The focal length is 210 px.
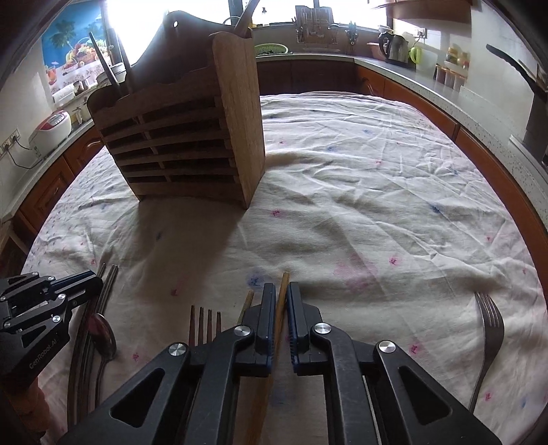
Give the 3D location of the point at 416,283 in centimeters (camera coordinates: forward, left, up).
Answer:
(11.9, -9.4, -3.3)

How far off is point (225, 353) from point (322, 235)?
11.0 centimetres

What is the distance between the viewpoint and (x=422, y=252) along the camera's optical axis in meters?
0.13

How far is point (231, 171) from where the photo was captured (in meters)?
0.15

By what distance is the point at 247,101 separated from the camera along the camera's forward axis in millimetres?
133

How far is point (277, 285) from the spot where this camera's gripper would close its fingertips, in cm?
0.5

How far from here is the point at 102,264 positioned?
0.488 feet

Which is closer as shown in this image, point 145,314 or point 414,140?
point 145,314

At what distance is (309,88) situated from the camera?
1.00 m

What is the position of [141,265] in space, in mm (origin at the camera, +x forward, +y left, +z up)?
(146, 113, -25)

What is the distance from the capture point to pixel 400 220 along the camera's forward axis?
0.499 feet

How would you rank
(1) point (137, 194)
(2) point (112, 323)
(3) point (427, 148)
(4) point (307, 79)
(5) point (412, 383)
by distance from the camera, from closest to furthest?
(5) point (412, 383), (2) point (112, 323), (1) point (137, 194), (3) point (427, 148), (4) point (307, 79)

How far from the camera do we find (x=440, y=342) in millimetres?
91

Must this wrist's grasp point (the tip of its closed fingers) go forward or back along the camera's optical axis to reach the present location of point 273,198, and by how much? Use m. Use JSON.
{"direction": "forward", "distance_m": 0.050}

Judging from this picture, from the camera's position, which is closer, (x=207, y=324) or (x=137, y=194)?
(x=207, y=324)

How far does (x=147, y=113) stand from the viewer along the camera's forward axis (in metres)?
0.11

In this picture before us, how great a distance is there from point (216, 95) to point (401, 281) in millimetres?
165

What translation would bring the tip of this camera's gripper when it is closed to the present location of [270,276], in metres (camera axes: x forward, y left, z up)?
(0.006, 0.006, 0.010)

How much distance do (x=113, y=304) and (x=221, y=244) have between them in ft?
0.35

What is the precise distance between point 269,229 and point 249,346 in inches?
3.93

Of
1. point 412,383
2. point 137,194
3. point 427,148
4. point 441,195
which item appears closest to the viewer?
point 412,383

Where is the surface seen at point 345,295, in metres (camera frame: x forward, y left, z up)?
(0.122, -0.041, -0.037)

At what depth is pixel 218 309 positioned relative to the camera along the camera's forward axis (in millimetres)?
123

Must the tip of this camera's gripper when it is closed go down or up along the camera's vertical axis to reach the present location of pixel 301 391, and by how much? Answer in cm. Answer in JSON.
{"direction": "down", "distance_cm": 4.7}

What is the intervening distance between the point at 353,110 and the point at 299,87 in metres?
0.94

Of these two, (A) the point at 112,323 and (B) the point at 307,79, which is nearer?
(A) the point at 112,323

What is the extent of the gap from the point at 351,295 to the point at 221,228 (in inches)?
4.26
